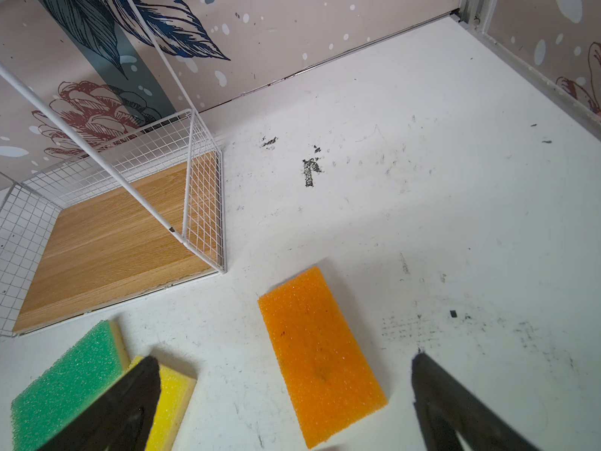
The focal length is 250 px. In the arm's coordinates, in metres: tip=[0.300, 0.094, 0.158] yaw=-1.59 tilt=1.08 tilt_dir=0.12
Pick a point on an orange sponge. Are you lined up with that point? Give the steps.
Orange sponge: pixel (320, 355)
Where the gripper would land, going straight down: (326, 385)
Gap right in the picture ≈ -0.003 m
Gap up in the picture ≈ 0.020 m
Picture right, in the arm's axes = (cos(yaw), sin(yaw)) = (cos(-1.59), sin(-1.59)) = (-0.019, -1.000)
Picture up, in the arm's axes = (-sin(yaw), cos(yaw)) = (1.000, -0.019)
Move = gap right * picture right + gap up * picture up = -0.003 * (-0.019, -1.000) + 0.020 * (1.000, -0.019) = (0.020, 0.003) m
Goal = tip + move = (0.300, 0.094) + (0.020, 0.003) = (0.320, 0.097) m
Length of the move = sqrt(0.020^2 + 0.003^2) = 0.02022 m
Lined up (within 0.02 m)? 0.02022 >= 0.02, so no
